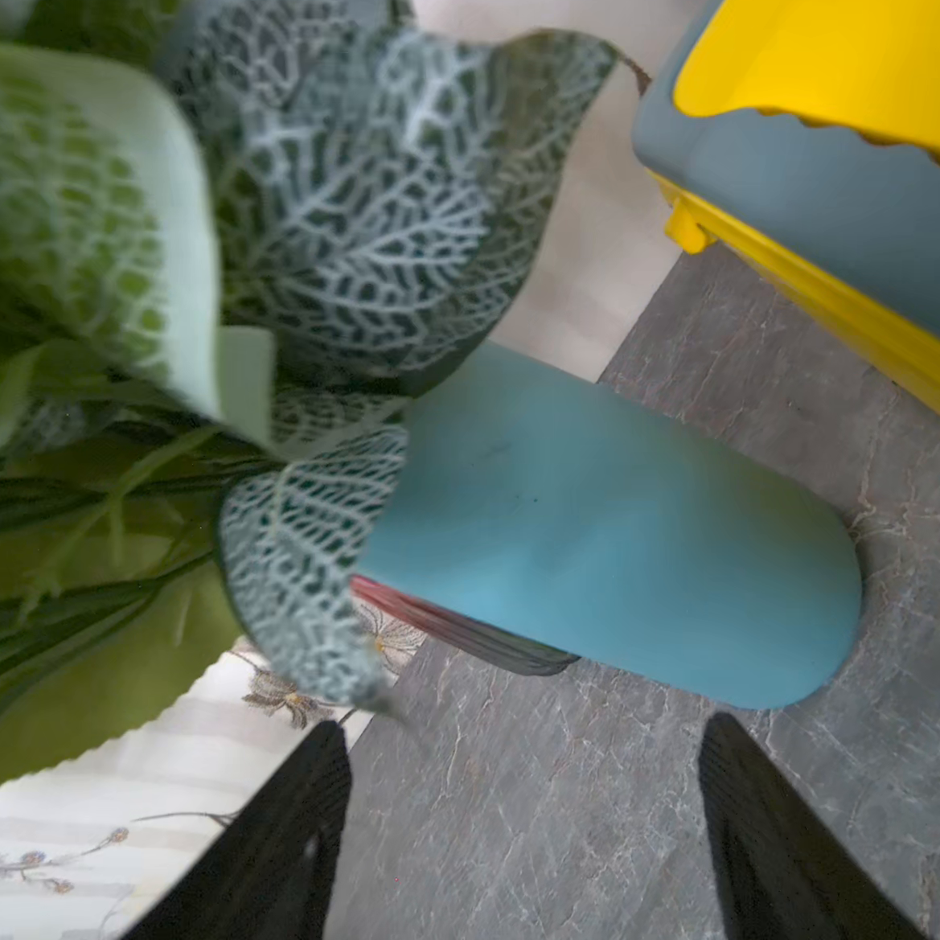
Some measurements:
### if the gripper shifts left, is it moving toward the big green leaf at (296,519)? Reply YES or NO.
YES

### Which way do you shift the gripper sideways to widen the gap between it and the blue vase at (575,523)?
left

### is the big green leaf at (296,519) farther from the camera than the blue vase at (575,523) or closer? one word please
closer

